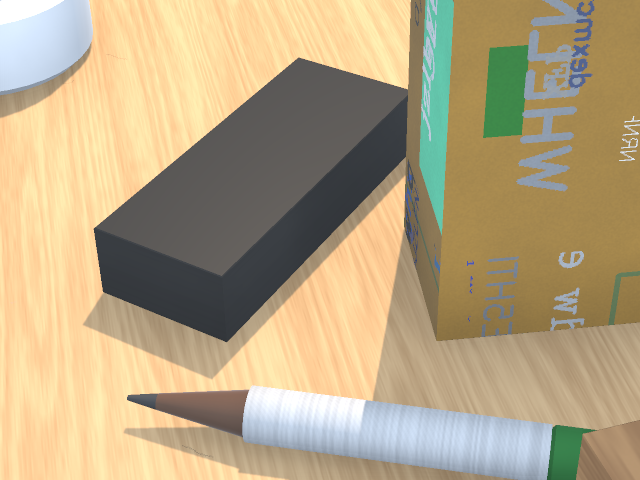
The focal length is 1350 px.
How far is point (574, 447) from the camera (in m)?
0.338
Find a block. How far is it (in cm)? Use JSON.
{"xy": [253, 198], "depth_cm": 40.7}
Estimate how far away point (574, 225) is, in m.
0.371
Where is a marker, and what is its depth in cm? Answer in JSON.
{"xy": [382, 431], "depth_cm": 34.5}
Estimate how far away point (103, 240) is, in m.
0.397
